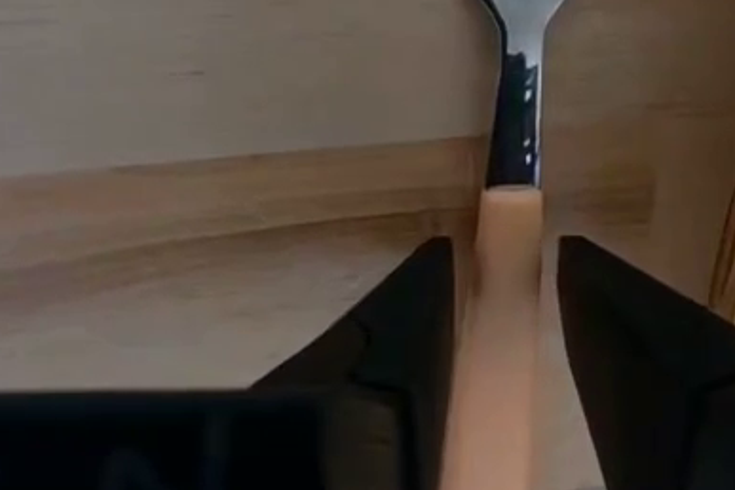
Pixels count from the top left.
<question>Determine the lateral and vertical displacement of the end effector required to align it with the fork near (511,44) in the gripper's own frame. Answer in cm.</question>
<answer>left: 0.2; up: 4.1</answer>
